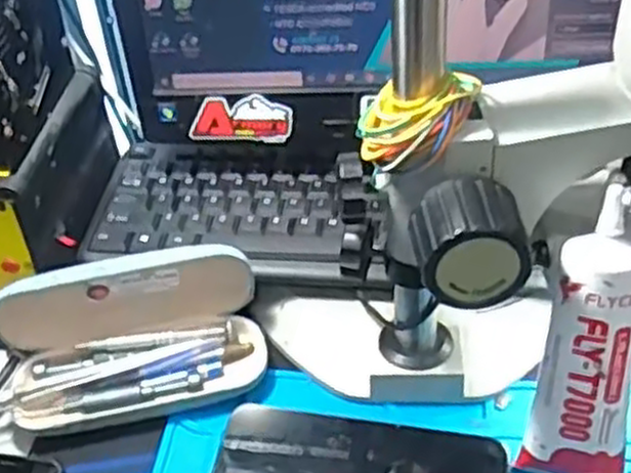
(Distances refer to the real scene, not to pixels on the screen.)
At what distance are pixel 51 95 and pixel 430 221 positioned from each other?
0.285 metres

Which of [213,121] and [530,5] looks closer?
[530,5]

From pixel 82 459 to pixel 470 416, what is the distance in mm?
232

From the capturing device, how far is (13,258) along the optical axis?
51.3 cm

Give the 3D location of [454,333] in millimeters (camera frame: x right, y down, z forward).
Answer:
(85, 59, 507)

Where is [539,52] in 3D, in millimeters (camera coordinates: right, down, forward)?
(136, -112, 505)

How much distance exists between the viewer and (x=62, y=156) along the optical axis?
21.20 inches

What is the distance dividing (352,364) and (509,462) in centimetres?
11.9

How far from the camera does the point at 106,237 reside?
0.558 meters

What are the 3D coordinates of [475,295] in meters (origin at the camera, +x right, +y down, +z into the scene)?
(0.074, 0.027, 0.383)

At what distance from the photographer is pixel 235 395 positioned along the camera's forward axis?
509 mm

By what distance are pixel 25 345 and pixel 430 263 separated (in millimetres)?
290

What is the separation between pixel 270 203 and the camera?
1.875ft

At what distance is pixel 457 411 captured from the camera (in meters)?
0.493

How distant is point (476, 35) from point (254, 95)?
0.147 m

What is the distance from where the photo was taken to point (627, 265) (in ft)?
1.252

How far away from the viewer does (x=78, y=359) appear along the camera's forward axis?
51.4 centimetres

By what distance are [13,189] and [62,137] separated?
7.1 cm

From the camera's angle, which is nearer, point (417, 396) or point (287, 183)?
point (417, 396)

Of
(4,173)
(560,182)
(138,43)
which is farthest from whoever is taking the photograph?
(138,43)

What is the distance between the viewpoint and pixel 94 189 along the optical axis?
58.4 centimetres

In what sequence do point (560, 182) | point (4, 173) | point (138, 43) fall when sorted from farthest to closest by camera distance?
point (138, 43), point (4, 173), point (560, 182)

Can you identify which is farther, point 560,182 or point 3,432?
point 3,432
